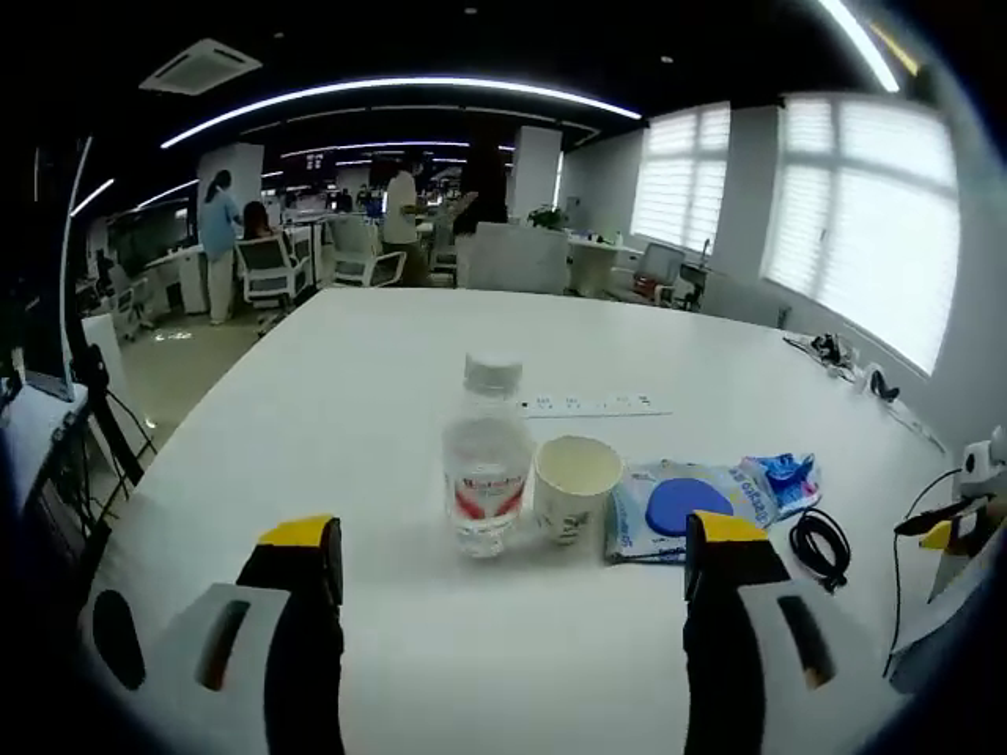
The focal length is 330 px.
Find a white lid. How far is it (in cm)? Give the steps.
Location: (491, 373)
Opposite edges: (464, 374), (520, 374)
Size in pixels = 520 − 464 = 56 px
Actual size ≈ 2.9 cm
Depth = focal length × actual size ÷ size in pixels = 330 × 2.9 ÷ 56 = 17.1 cm
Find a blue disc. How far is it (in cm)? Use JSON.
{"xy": [680, 496], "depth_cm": 30.3}
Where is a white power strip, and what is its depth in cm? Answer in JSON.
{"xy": [620, 405], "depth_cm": 47.7}
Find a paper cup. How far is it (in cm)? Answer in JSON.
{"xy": [578, 471], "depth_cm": 26.0}
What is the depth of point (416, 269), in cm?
253.3
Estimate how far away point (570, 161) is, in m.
6.00
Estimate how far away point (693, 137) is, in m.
2.61
